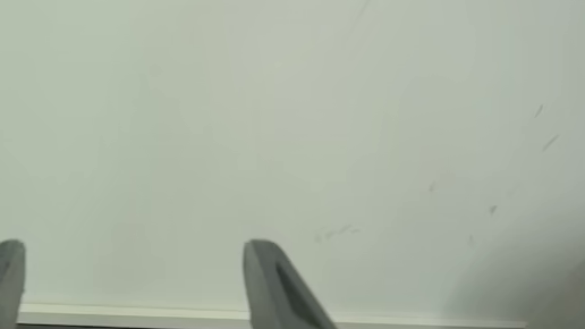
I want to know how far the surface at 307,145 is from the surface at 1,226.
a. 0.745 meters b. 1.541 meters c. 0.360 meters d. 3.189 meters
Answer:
c
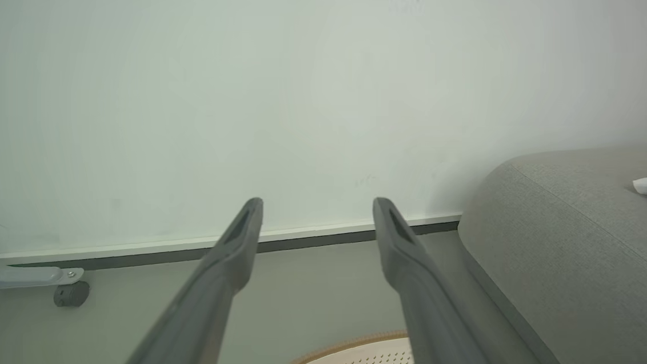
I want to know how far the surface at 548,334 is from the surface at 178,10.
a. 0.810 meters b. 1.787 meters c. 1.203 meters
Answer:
a
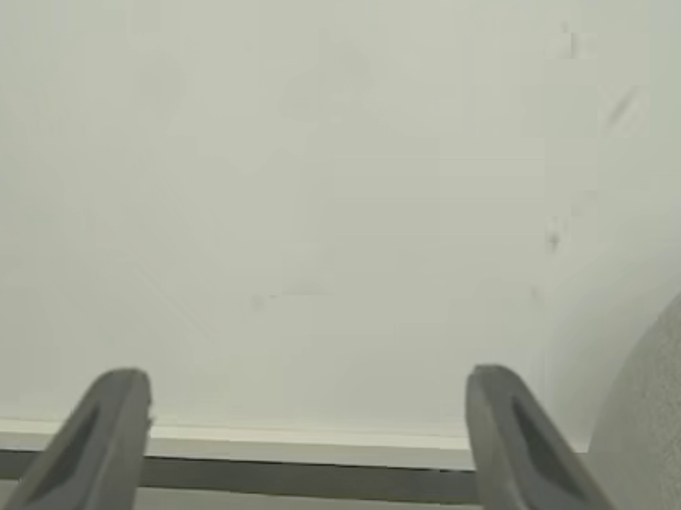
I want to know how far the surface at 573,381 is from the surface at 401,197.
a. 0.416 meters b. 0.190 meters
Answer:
b
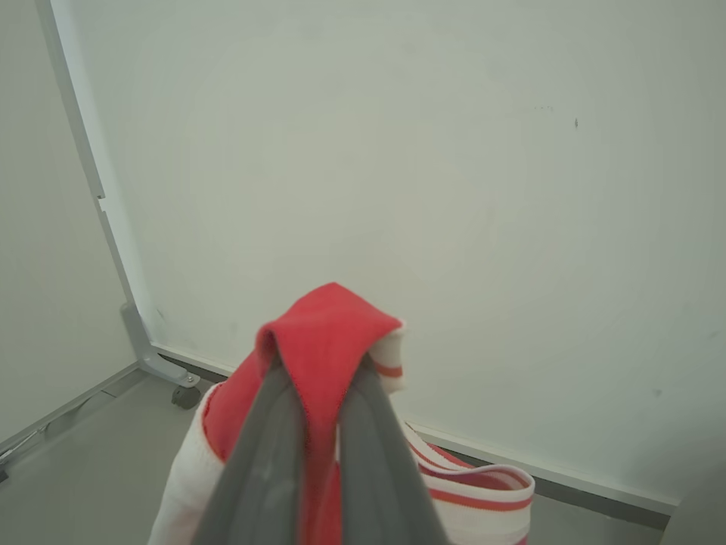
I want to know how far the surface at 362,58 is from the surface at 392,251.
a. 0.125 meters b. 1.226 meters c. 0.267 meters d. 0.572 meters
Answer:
c
